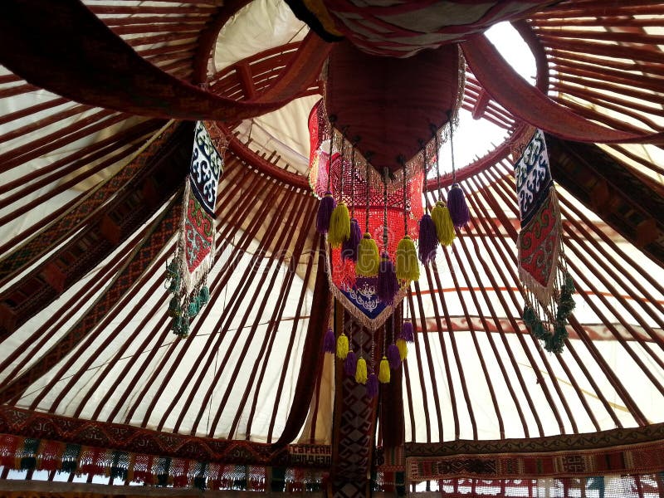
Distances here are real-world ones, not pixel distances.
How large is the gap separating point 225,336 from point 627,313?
3.55 metres

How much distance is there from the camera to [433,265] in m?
5.17

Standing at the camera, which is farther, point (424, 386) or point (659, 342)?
point (424, 386)

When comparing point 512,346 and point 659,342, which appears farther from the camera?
point 512,346

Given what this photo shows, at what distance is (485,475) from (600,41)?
13.0 feet

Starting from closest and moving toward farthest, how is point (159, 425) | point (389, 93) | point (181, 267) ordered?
point (389, 93)
point (181, 267)
point (159, 425)

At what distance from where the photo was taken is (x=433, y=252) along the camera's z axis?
2951mm

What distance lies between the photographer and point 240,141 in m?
4.32

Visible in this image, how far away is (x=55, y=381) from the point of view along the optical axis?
5.04 meters

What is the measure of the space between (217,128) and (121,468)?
3.34 meters

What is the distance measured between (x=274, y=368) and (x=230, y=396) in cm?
50

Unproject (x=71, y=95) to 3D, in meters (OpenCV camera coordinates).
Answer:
(-0.68, -0.40, 1.58)

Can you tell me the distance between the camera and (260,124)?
4871 millimetres

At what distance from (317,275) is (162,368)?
1666 millimetres

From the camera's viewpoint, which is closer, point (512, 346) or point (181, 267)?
point (181, 267)

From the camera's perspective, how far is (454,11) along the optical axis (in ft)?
5.89

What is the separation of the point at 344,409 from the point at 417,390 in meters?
1.44

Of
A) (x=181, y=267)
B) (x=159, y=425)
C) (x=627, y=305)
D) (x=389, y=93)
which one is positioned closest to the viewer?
(x=389, y=93)

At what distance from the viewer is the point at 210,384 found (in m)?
5.71

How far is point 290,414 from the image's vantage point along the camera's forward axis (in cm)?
537

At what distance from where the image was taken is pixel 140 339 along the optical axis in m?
5.36

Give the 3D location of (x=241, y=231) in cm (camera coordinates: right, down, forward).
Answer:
(-76, -14, 510)

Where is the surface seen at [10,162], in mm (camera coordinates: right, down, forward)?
(-1728, -466, 3270)
